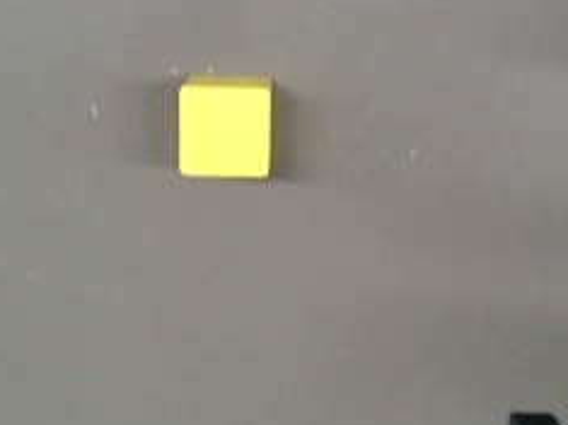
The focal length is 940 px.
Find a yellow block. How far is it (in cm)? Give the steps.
Location: (225, 109)
Opposite edges: (225, 78), (225, 177)
Size in pixels = 177 - 78 = 99 px
Physical size ≈ 5.5 cm
Distance from the camera = focal length × physical size / size in pixels = 940 × 5.5 / 99 = 52.2 cm
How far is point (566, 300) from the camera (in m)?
0.581
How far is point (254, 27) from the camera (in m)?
0.556
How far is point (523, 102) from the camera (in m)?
0.563
